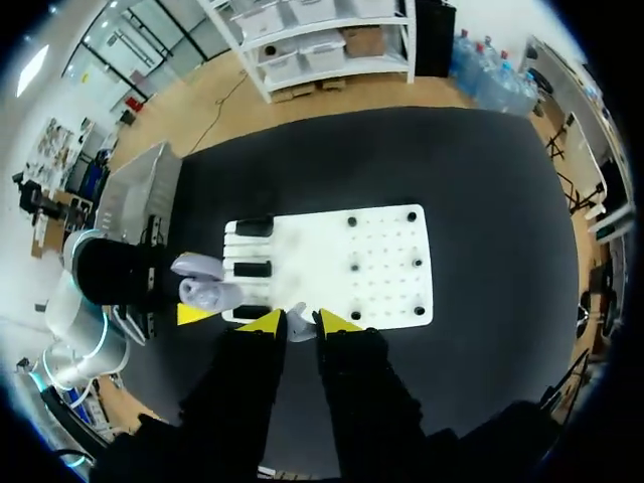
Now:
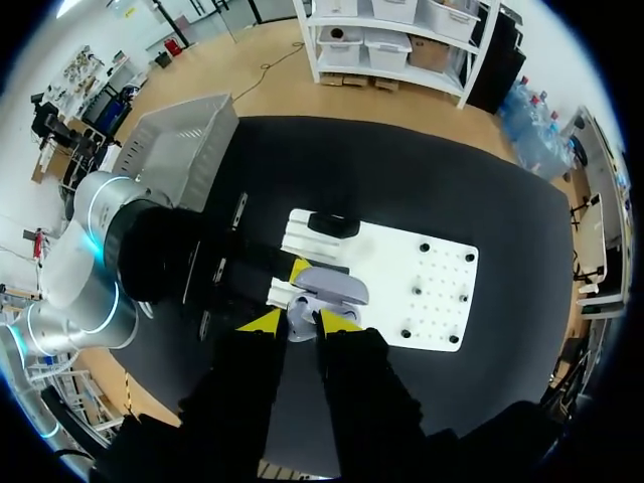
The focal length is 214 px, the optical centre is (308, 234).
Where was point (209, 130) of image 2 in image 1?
[153, 177]
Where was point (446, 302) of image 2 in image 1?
[396, 272]
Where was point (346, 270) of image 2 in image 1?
[268, 262]
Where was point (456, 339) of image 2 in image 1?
[422, 310]
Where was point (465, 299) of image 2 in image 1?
[418, 263]
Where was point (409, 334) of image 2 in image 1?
[359, 315]
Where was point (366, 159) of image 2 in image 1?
[284, 158]
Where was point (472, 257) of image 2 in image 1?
[414, 215]
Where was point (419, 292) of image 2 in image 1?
[359, 268]
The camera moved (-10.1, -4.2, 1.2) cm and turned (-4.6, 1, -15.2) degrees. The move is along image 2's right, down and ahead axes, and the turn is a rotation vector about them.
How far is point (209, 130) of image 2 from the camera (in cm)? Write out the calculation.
In image 1: (153, 177)
Lens distortion: too large to triangulate
Estimated depth ~ 29.7 cm
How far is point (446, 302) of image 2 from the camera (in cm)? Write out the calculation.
In image 1: (396, 272)
Lens distortion: too large to triangulate
Estimated depth ~ 24.3 cm
